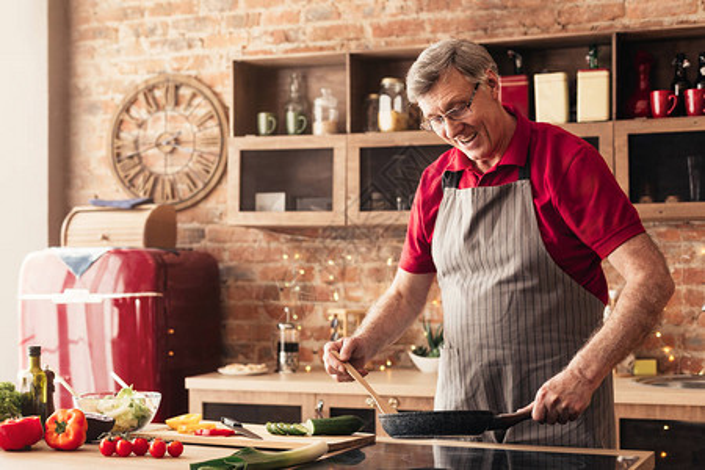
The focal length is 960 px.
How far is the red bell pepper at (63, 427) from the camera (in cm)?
223.6
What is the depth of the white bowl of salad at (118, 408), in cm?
235.9
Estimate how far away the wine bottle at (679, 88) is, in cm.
392.0
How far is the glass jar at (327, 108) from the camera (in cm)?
437.5
